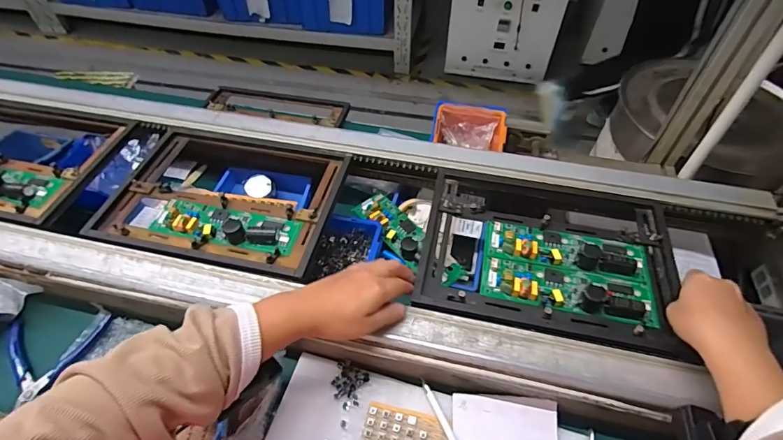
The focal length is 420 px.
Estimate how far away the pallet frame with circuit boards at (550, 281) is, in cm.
53.8
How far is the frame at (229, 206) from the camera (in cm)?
58.6
